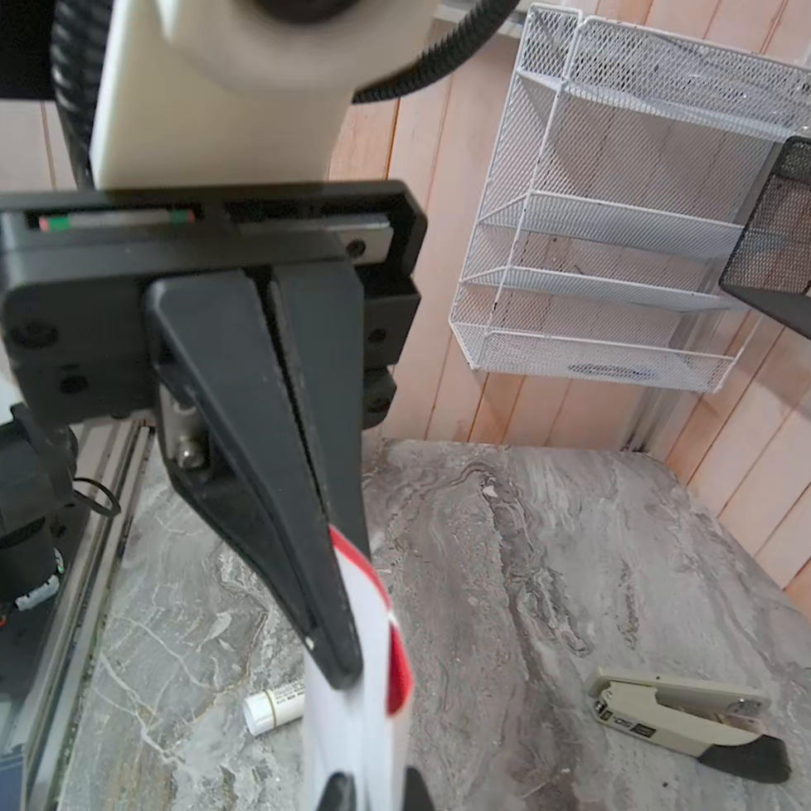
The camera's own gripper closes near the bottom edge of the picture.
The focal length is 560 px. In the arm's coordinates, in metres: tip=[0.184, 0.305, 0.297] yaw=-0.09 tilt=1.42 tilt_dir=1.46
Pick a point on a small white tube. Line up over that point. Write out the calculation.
Small white tube: pixel (274, 709)
Where the gripper would land: (365, 800)
Offset right in the picture ≈ -0.024 m
Offset up in the picture ≈ 0.186 m
Picture right, in the arm's axes = (cos(yaw), sin(yaw)) = (cos(-0.09), sin(-0.09)) = (0.996, -0.090)
Picture up, in the arm's axes = (-sin(yaw), cos(yaw)) = (0.090, 0.996)
Move = offset right × picture right + offset up × picture up = -0.024 × (0.996, -0.090) + 0.186 × (0.090, 0.996) = (-0.007, 0.187) m
Target = tip + move = (0.184, 0.305) + (-0.007, 0.187) = (0.177, 0.492) m
Length of the move = √((-0.007)² + 0.187²) = 0.187 m
Lined up before moving (within 0.02 m)? 0.187 ≥ 0.02, so no
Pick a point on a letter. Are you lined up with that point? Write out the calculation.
Letter: pixel (347, 735)
Where the gripper would land: (365, 800)
Offset right in the picture ≈ -0.003 m
Offset up in the picture ≈ 0.012 m
Picture right, in the arm's axes = (cos(yaw), sin(yaw)) = (cos(-0.09), sin(-0.09)) = (0.996, -0.090)
Picture up, in the arm's axes = (-sin(yaw), cos(yaw)) = (0.090, 0.996)
Move = offset right × picture right + offset up × picture up = -0.003 × (0.996, -0.090) + 0.012 × (0.090, 0.996) = (-0.002, 0.012) m
Target = tip + move = (0.184, 0.305) + (-0.002, 0.012) = (0.182, 0.317) m
Length of the move = √((-0.002)² + 0.012²) = 0.012 m
Lined up (within 0.02 m)? 0.012 < 0.02, so yes
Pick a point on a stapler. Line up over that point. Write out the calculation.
Stapler: pixel (682, 723)
Where the gripper would land: (365, 800)
Offset right in the picture ≈ 0.293 m
Offset up in the picture ≈ 0.202 m
Picture right, in the arm's axes = (cos(yaw), sin(yaw)) = (cos(-0.09), sin(-0.09)) = (0.996, -0.090)
Picture up, in the arm's axes = (-sin(yaw), cos(yaw)) = (0.090, 0.996)
Move = offset right × picture right + offset up × picture up = 0.293 × (0.996, -0.090) + 0.202 × (0.090, 0.996) = (0.310, 0.175) m
Target = tip + move = (0.184, 0.305) + (0.310, 0.175) = (0.494, 0.480) m
Length of the move = √(0.310² + 0.175²) = 0.356 m
Lined up before moving (within 0.02 m)? 0.356 ≥ 0.02, so no
